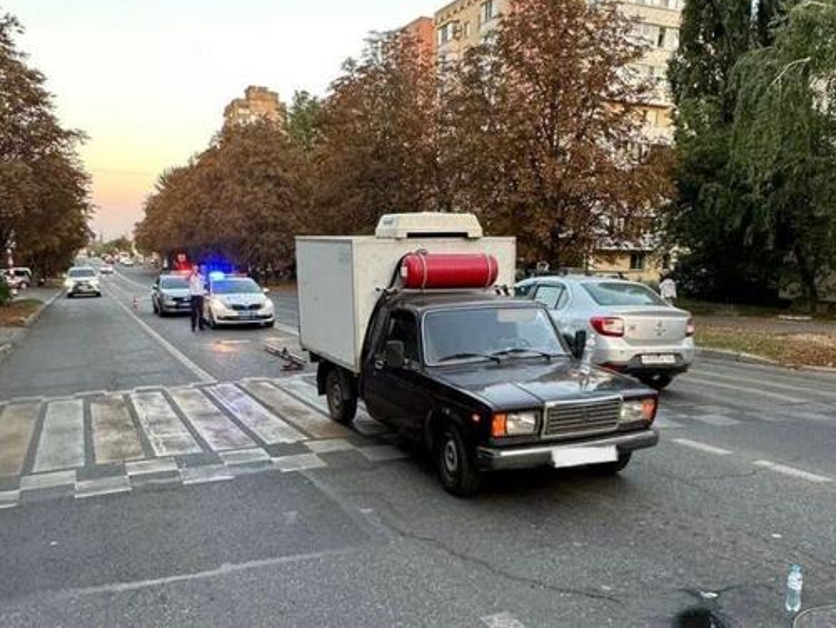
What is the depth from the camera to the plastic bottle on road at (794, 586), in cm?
363.3
